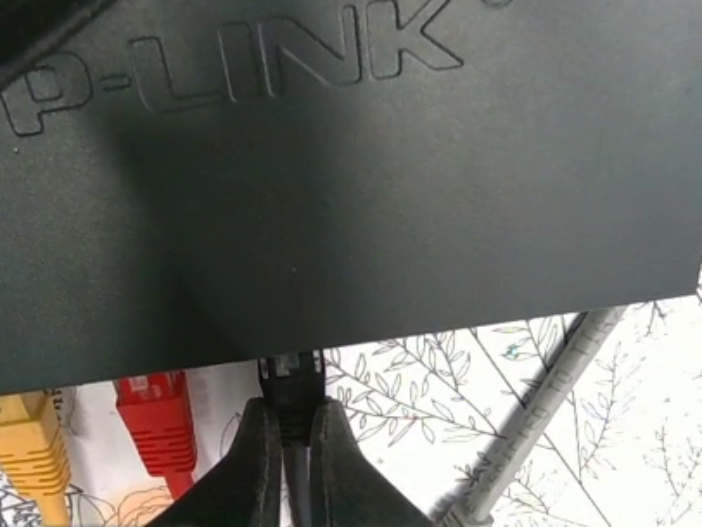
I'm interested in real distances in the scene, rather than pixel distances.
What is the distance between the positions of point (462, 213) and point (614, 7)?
0.114 feet

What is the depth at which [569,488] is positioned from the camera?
174mm

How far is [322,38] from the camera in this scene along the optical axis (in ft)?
0.312

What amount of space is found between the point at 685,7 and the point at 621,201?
0.028 m

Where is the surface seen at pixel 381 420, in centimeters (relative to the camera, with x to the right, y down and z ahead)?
(0.7, 3.7, 15.8)

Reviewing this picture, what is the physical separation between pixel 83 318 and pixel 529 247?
75 millimetres

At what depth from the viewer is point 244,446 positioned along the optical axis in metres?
0.108

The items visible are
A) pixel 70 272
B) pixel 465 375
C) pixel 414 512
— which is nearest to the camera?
pixel 414 512

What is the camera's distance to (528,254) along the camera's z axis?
11.5 cm

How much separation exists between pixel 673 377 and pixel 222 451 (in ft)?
0.353

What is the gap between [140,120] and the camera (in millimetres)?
97

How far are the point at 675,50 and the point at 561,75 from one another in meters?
0.016

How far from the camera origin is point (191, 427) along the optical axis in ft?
0.466

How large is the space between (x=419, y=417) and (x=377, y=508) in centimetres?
7.6

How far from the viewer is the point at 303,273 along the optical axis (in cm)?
11.1

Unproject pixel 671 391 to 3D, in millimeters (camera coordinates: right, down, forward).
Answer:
(76, 31, 164)

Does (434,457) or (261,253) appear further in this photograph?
(434,457)

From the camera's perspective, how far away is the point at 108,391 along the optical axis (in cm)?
14.6

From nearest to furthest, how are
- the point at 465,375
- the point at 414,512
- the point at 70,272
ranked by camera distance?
1. the point at 414,512
2. the point at 70,272
3. the point at 465,375

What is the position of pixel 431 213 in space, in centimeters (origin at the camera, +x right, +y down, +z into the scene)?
(1.2, -0.8, 10.9)

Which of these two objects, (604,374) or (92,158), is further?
(604,374)

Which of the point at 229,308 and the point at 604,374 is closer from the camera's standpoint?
the point at 229,308

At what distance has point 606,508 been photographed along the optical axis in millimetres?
179
